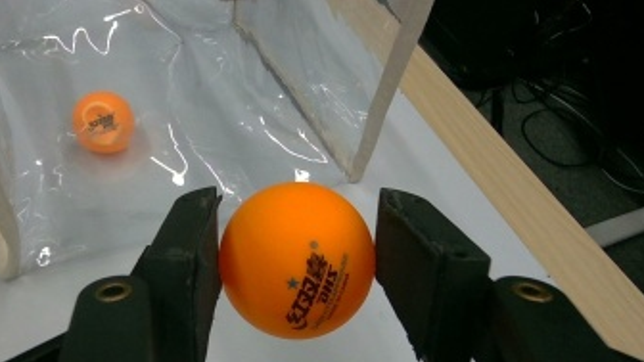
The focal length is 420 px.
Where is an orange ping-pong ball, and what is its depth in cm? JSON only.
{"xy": [296, 248], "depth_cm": 7.6}
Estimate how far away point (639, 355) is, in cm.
30.5
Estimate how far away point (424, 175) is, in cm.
34.0
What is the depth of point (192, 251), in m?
0.071
